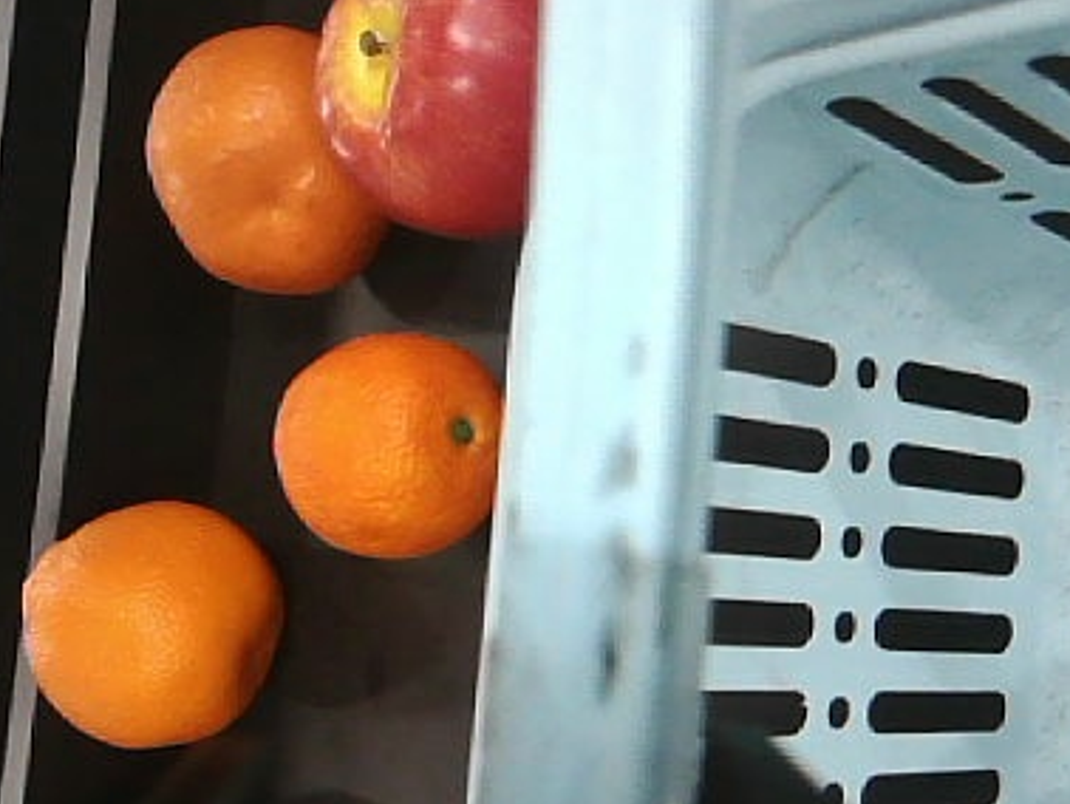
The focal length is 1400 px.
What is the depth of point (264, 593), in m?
0.518
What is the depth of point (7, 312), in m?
0.642
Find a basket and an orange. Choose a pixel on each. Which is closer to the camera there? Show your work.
Basket: pixel (963, 366), depth ≈ 29.0 cm
Orange: pixel (261, 199), depth ≈ 46.7 cm
Compare the depths: 29.0 < 46.7
Closer: basket
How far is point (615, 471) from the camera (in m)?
0.085
